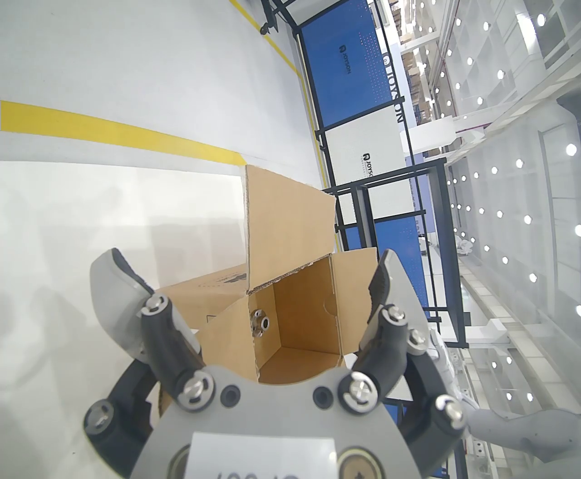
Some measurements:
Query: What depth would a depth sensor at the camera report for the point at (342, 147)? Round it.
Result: ~2.9 m.
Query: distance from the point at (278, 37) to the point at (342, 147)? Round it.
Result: ~1.5 m.
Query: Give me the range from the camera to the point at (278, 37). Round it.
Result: ~2.5 m.
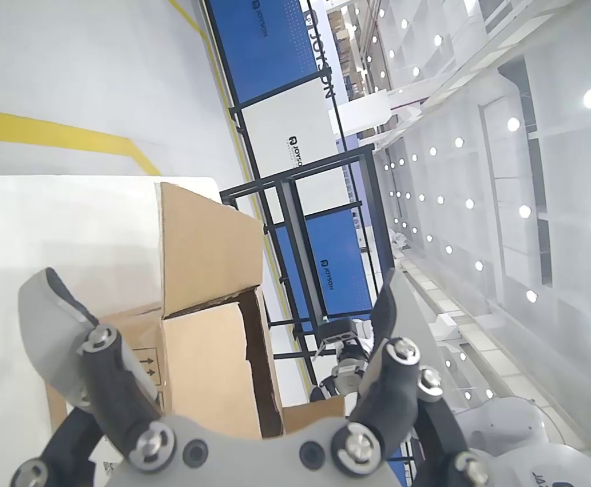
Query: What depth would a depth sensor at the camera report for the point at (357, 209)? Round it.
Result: ~3.1 m.
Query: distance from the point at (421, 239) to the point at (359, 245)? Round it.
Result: ~3.3 m.
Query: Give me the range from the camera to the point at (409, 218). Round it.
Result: ~5.9 m.
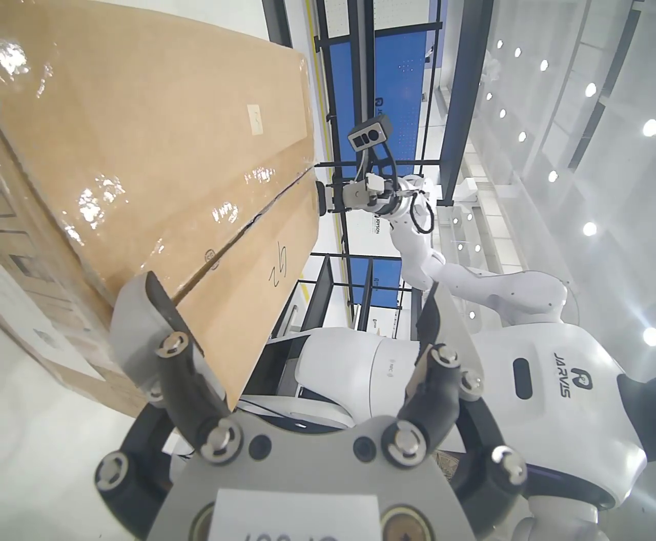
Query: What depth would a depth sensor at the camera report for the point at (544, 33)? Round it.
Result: ~3.0 m.
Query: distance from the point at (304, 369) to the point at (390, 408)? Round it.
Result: ~0.2 m.
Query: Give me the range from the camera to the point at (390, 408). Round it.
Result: ~0.5 m.
